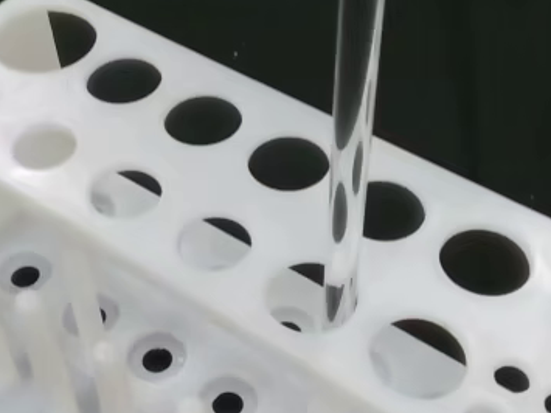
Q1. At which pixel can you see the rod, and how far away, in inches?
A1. (359, 64), 7 inches

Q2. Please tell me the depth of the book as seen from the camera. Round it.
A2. Not in this picture.

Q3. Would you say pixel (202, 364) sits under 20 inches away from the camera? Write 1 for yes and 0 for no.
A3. 1

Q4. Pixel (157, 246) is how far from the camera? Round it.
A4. 9 inches.

